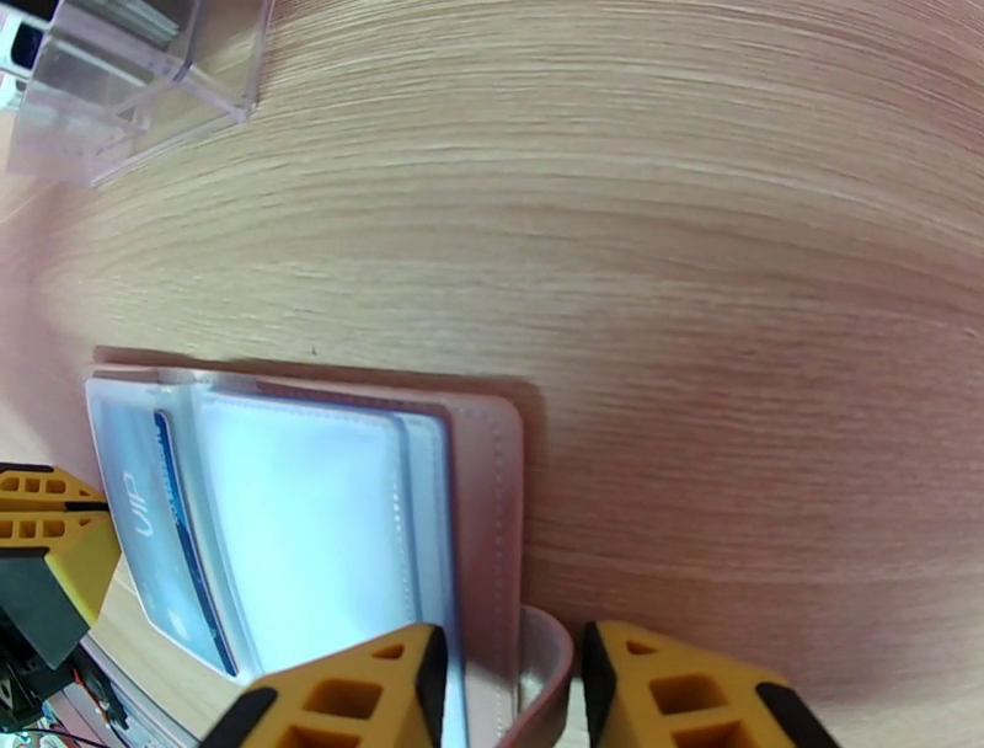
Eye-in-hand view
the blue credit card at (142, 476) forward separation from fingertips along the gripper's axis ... 0.034 m
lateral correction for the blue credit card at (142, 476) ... left
